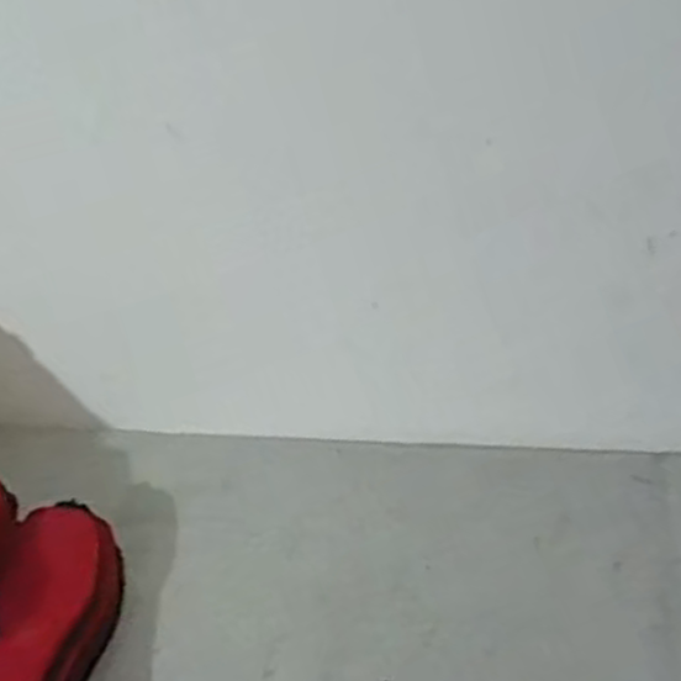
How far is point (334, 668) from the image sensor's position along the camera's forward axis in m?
0.767

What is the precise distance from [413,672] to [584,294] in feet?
1.142

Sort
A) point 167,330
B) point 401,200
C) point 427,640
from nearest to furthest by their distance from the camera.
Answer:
point 427,640
point 401,200
point 167,330

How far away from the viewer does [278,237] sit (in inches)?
35.70

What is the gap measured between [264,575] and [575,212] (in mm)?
411

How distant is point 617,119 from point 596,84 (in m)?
0.035

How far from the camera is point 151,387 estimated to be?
3.176 feet

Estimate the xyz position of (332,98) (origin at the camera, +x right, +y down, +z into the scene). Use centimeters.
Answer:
(-0.6, -21.3, 85.8)

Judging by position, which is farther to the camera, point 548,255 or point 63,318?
point 63,318

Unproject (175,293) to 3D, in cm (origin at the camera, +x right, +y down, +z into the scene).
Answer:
(-15.7, -4.5, 94.1)

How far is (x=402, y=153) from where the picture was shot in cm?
85.0

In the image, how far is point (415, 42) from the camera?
0.813 metres

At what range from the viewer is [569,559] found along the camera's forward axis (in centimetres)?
83.4

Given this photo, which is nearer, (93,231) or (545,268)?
(545,268)

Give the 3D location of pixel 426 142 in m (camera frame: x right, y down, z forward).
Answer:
(0.075, -0.171, 0.840)

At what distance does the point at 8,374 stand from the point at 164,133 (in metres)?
0.285

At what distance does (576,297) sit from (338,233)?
0.725 feet

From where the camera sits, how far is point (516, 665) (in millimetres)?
758

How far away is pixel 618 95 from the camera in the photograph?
79.4 centimetres

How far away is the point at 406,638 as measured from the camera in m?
0.781

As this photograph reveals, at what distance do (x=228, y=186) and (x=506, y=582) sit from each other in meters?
0.433

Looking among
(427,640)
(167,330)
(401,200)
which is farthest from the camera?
(167,330)

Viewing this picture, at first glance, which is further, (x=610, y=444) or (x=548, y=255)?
(x=610, y=444)
